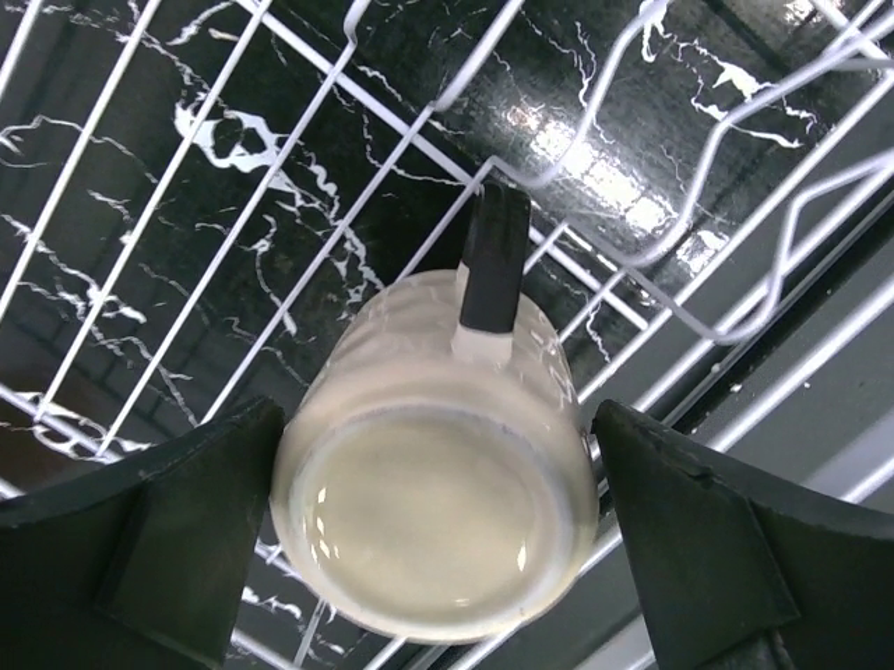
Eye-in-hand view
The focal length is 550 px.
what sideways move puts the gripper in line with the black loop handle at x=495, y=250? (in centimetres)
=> Right 1.3 centimetres
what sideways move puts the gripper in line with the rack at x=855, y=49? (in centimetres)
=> Right 14.1 centimetres
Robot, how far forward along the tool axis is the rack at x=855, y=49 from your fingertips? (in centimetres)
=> 11.6 centimetres
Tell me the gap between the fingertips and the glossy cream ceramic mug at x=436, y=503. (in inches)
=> 1.2 inches
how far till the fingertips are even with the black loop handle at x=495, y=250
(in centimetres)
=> 2.2 centimetres
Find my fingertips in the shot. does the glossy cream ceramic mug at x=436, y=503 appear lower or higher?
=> Lower
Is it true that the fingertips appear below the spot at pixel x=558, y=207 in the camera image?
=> Yes
